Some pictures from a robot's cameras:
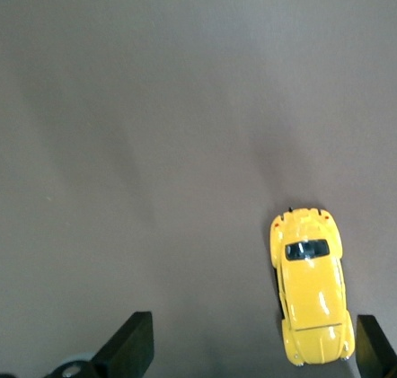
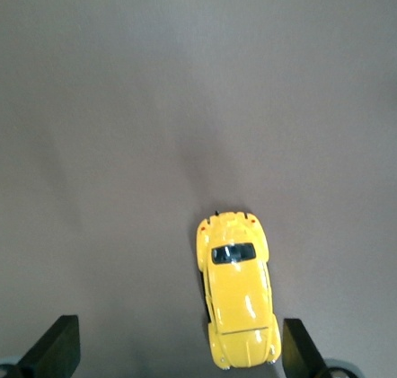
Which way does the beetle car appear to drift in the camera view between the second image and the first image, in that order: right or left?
Right
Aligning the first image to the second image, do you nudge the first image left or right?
Left
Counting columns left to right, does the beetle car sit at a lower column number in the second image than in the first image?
Yes
